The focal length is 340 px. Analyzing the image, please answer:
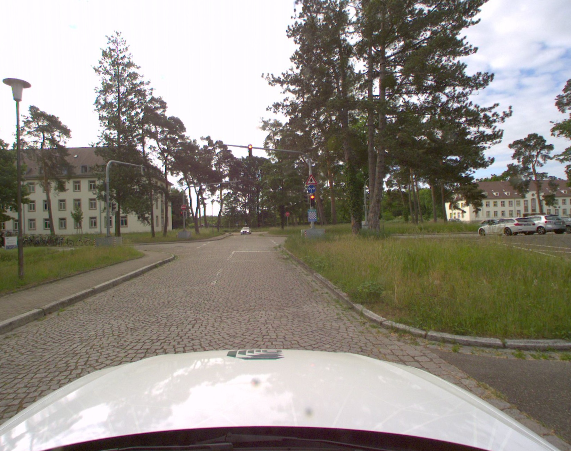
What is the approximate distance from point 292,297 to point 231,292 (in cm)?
147

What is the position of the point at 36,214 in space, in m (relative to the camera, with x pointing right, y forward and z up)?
(-47.41, 59.20, 2.04)

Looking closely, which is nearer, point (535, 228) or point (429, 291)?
point (429, 291)

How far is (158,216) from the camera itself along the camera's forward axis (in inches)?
2601

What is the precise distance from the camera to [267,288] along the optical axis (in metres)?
8.26

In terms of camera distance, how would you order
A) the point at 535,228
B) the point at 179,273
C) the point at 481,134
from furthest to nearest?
1. the point at 535,228
2. the point at 481,134
3. the point at 179,273

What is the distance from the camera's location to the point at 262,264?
43.4 feet

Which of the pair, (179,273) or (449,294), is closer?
(449,294)

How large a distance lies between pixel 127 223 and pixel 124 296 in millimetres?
59482

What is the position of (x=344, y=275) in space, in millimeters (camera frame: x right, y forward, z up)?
(1397, 8482, -1207)

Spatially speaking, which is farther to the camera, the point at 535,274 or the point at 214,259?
the point at 214,259

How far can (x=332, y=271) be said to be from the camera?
9.39m

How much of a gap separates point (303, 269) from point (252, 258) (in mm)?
3489

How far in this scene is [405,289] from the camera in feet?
21.0

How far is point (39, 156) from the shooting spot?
50269 mm

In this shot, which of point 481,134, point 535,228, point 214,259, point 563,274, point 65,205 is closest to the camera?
point 563,274

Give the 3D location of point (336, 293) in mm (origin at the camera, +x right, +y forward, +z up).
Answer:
(1118, 7844, -1524)

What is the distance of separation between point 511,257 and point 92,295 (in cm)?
956

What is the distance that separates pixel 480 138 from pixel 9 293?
82.5 ft

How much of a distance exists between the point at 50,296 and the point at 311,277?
698 centimetres

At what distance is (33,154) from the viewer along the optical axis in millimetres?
50070

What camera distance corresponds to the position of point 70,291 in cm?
783

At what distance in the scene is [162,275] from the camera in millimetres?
10812
